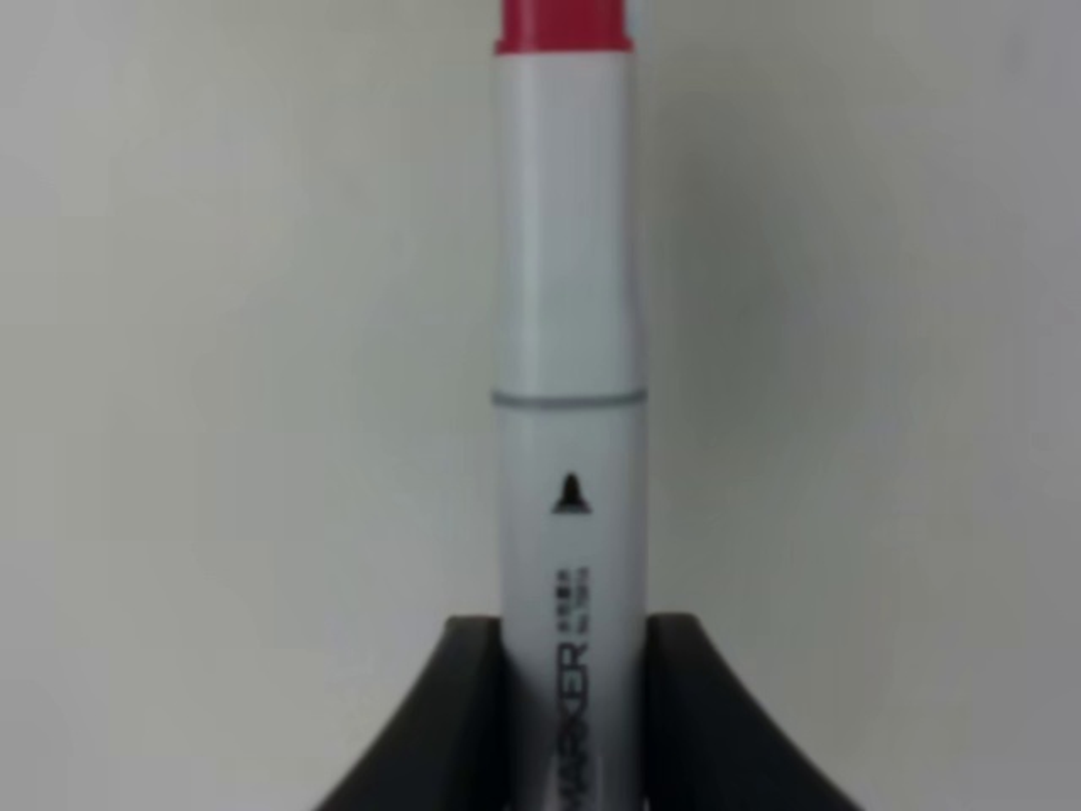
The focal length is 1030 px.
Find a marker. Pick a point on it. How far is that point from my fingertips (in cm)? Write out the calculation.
Where the fingertips would meet: pixel (567, 665), depth ≈ 12.0 cm
Marker: pixel (571, 345), depth ≈ 9.8 cm
Forward = object depth − fingertip depth = 9.8 − 12.0 = -2.2 cm
Right of the fingertips ≈ 0.0 cm
Down from the fingertips ≈ -3.6 cm
Total distance = √(forward² + right² + down²) = √((-2.2)² + 0.0² + (-3.6)²) = 4.2 cm
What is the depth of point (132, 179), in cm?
15.0
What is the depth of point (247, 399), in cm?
16.2
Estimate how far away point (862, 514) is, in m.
0.172
